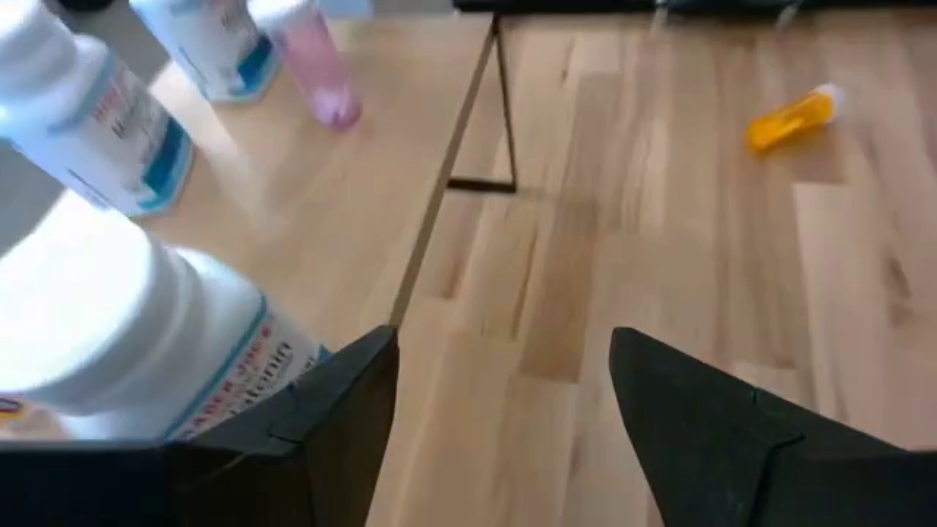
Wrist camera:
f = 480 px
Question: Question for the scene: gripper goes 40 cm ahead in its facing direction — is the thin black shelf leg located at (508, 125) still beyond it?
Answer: Nope

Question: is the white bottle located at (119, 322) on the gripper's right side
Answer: Nope

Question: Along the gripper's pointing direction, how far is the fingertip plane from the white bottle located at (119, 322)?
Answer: 0.8 cm

